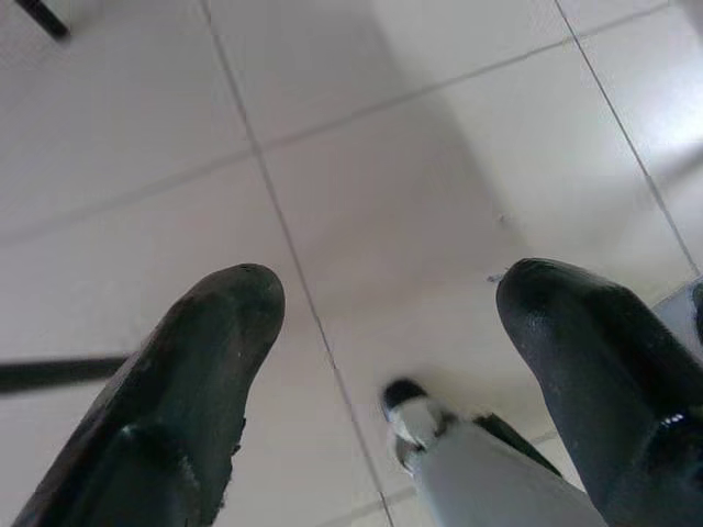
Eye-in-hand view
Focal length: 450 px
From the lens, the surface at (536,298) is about 87 mm away.
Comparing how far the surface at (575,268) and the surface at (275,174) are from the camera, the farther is the surface at (275,174).
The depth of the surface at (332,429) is 656 mm.
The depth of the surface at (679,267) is 700 mm.
